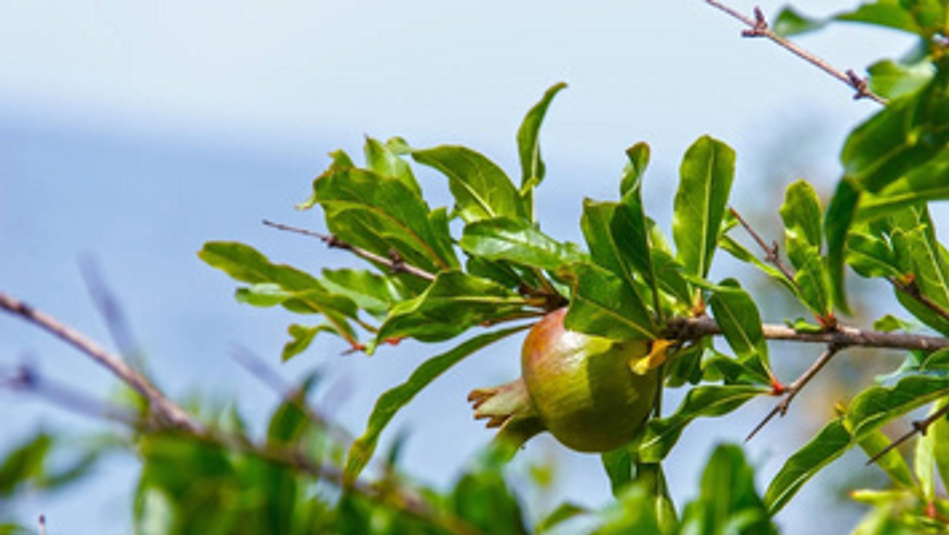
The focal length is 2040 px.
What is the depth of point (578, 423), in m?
0.713
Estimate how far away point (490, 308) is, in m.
0.713
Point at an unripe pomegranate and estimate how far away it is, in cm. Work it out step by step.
Pixel: (573, 389)
Edges: (469, 397), (656, 381)
Apparent span = √((656 - 469)² + (397 - 381)²) = 188 px
True span ≈ 6.5 cm
Depth = focal length × true span / apparent span = 2040 × 6.5 / 188 = 70.5 cm
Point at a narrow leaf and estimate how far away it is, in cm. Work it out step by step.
Pixel: (407, 394)
Edges: (343, 472), (519, 327)
Apparent span = √((519 - 343)² + (472 - 327)²) = 228 px
True span ≈ 7.9 cm
Depth = focal length × true span / apparent span = 2040 × 7.9 / 228 = 70.7 cm
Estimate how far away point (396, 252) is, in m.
0.710
